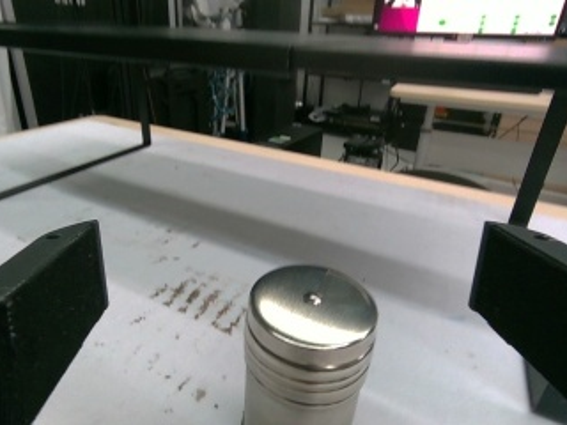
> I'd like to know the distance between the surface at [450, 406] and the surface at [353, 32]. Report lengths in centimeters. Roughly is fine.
333
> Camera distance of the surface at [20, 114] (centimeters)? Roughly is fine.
167
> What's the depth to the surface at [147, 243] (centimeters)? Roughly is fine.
29
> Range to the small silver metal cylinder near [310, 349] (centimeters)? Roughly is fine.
11
